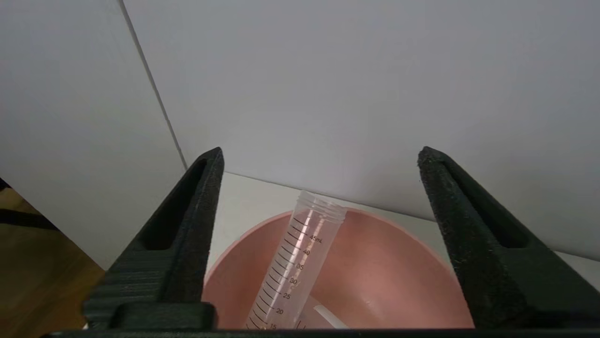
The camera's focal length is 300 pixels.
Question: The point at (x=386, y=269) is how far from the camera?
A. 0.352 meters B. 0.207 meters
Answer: B

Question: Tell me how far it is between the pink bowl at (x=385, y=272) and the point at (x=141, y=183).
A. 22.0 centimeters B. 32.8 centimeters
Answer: B

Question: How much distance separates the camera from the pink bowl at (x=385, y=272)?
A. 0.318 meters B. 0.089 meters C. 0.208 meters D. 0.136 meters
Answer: C

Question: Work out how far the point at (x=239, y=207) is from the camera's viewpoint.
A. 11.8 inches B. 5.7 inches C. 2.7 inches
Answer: A

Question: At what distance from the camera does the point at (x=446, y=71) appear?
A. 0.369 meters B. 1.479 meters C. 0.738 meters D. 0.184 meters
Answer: D

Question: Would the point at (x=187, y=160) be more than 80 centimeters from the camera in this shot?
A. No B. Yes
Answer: A

